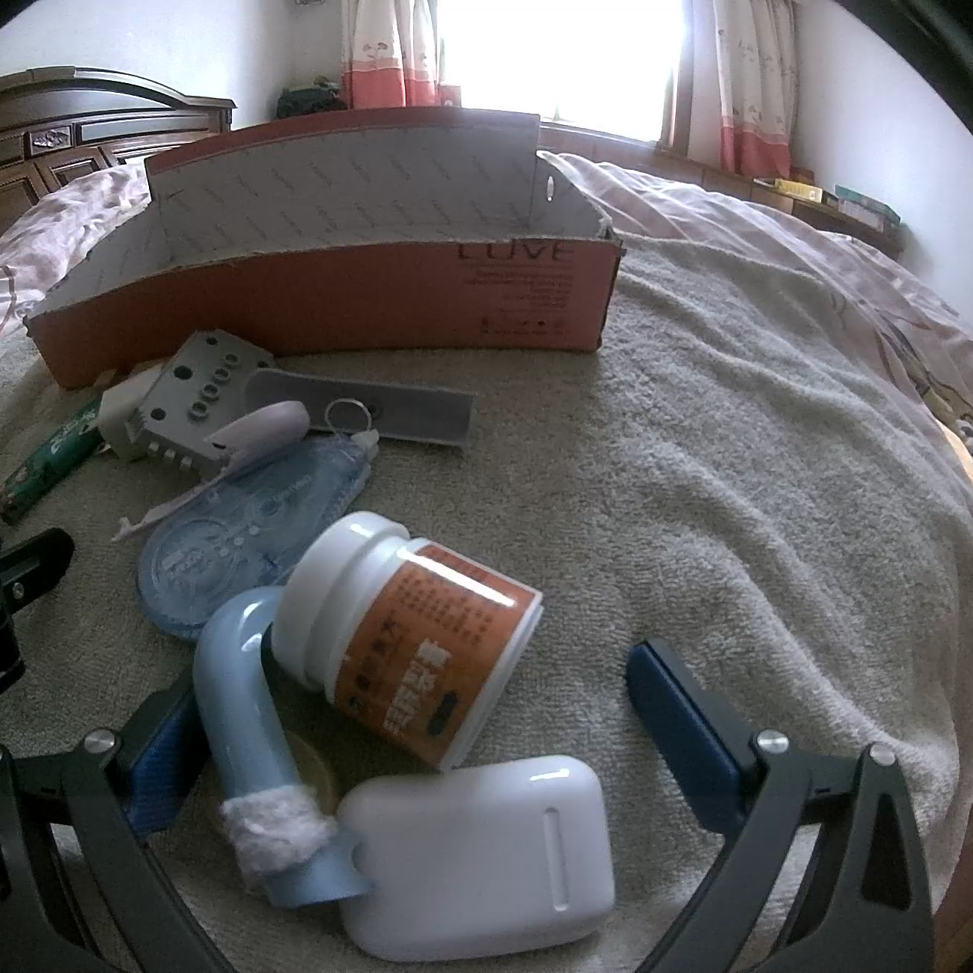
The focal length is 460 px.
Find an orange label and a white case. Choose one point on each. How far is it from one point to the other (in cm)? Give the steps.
Orange label: pixel (438, 626), depth ≈ 7.1 cm
White case: pixel (492, 859), depth ≈ 6.3 cm
Difference across the image ≈ 4.4 cm
Depth difference = 7.1 - 6.3 = 0.8 cm
Total distance = √(difference across the image² + depth difference²) = √(4.4² + 0.8²) = 4.5 cm
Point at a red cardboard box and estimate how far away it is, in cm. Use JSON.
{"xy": [380, 227], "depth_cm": 26.9}
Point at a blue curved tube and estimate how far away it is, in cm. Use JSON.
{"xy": [239, 718], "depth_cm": 7.2}
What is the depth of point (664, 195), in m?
0.374
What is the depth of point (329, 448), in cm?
13.1
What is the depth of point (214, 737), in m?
0.070
